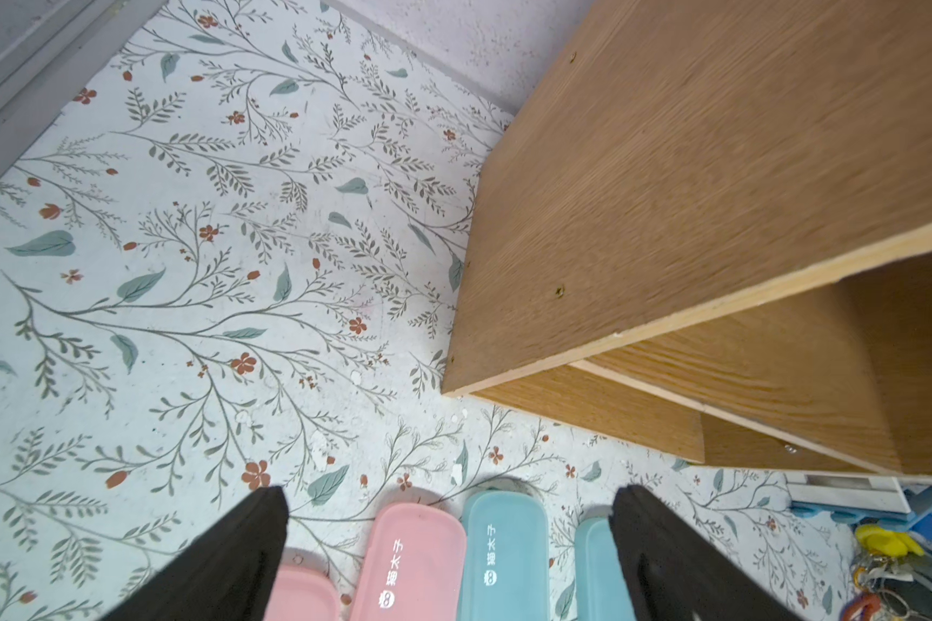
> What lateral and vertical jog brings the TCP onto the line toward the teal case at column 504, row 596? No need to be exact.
Right 3 cm; down 22 cm
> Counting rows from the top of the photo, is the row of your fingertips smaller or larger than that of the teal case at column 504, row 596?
Smaller
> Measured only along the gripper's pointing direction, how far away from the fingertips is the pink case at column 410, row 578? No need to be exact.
About 8 cm
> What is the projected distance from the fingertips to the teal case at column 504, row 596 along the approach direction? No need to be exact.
About 9 cm
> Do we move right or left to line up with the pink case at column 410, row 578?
Left
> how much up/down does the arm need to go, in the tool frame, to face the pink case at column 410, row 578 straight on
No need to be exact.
Down 19 cm
